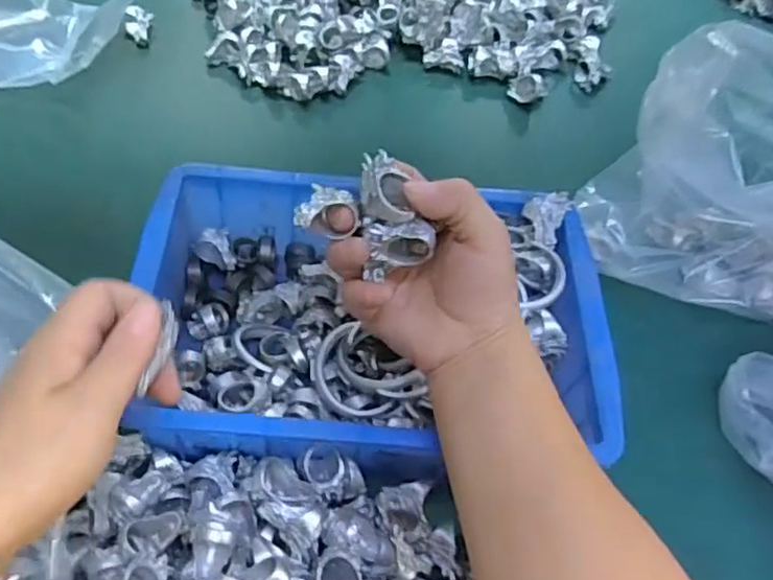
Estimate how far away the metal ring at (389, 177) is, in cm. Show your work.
Edges: (383, 149), (383, 221)
Real size ≈ 3.6 cm
Size in pixels = 221 - 149 = 72 px
Focal length ≈ 640 px
Distance = focal length * real size / size in pixels = 640 * 3.6 / 72 = 32.0 cm
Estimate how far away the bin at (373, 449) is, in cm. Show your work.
Edges: (129, 276), (607, 316)
Real size ≈ 33.7 cm
Size in pixels = sqrt((607 - 129)^2 + (316 - 276)^2) = 480 px
Distance = focal length * real size / size in pixels = 640 * 33.7 / 480 = 44.9 cm
